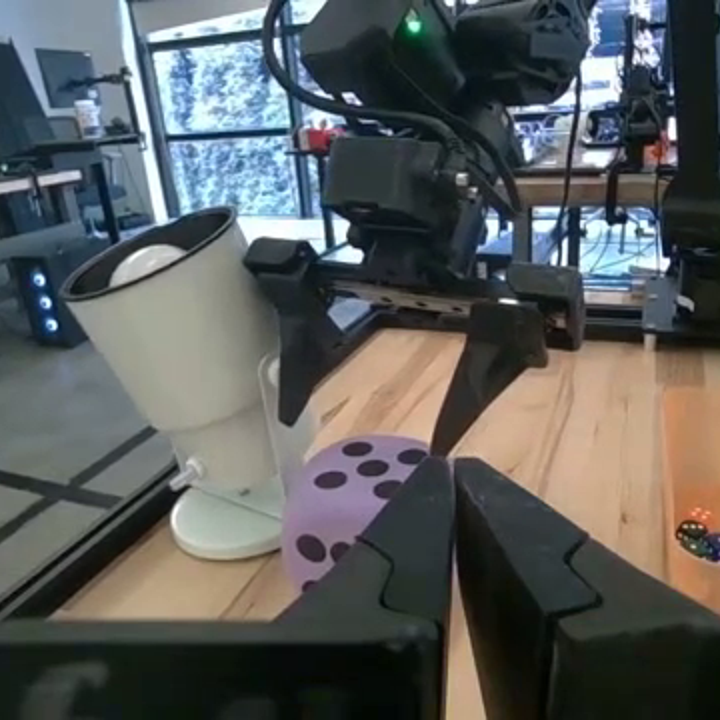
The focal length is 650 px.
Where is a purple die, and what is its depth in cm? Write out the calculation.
Position in the image: (351, 477)
Opposite edges: (284, 552), (382, 436)
Span in the image = sqrt((382 - 284)^2 + (552 - 436)^2) = 152 px
Physical span: about 8.2 cm
Depth = focal length * physical span / span in the image = 650 * 8.2 / 152 = 35.1 cm
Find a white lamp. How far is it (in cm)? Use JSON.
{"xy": [175, 313], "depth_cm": 32.8}
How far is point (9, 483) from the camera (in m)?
2.148
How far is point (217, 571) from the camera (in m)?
0.394
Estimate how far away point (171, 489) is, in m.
0.457
